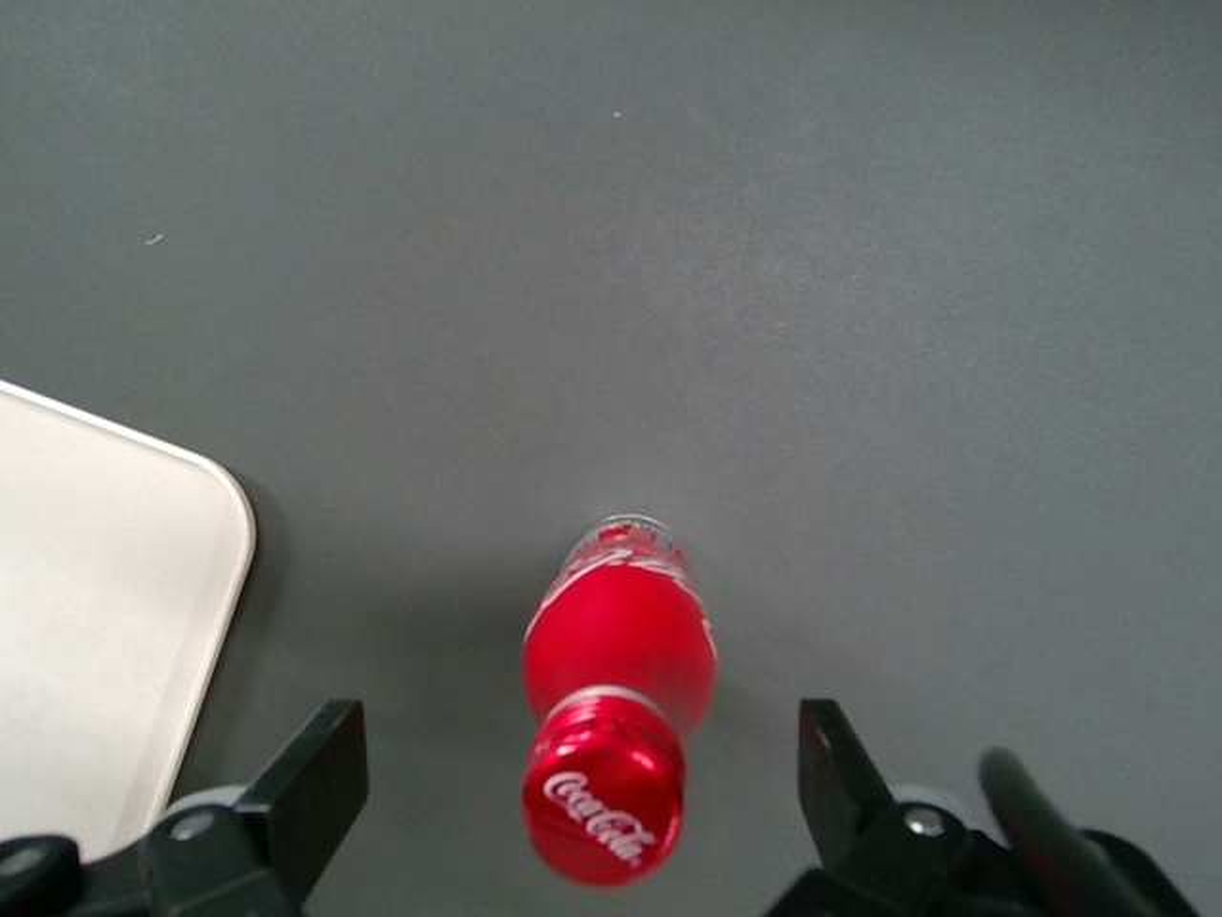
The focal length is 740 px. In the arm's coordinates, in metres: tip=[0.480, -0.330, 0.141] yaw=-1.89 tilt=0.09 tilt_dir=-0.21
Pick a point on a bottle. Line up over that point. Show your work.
Bottle: at (617, 648)
Going straight down, the gripper lands at: (573, 712)
Gap right in the image: about 0.009 m
Gap up in the image: about 0.015 m
Image right, in the arm's axes = (cos(yaw), sin(yaw)) = (cos(-1.89), sin(-1.89)) = (-0.314, -0.949)
Image up, in the arm's axes = (-sin(yaw), cos(yaw)) = (0.949, -0.314)
Move = gap right * image right + gap up * image up = 0.009 * (-0.314, -0.949) + 0.015 * (0.949, -0.314) = (0.011, -0.013) m
Target = tip + move = (0.480, -0.330) + (0.011, -0.013) = (0.491, -0.343) m
Distance to move = sqrt(0.011^2 + (-0.013)^2) = 0.017 m
Lined up already (within 0.02 m)? 0.017 < 0.02, so yes
